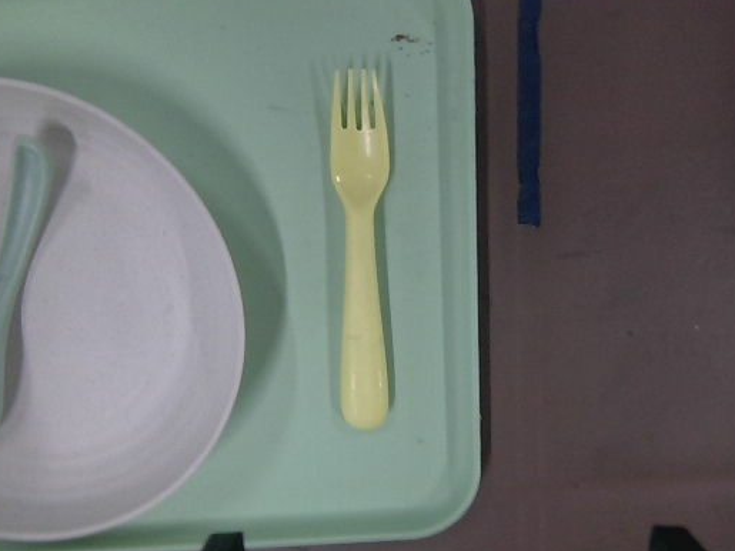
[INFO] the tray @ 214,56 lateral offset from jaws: 88 millimeters left
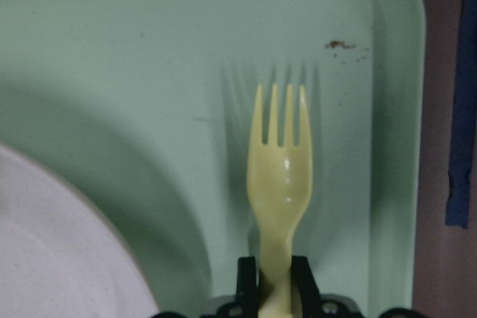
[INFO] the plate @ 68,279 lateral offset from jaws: 90 millimeters left
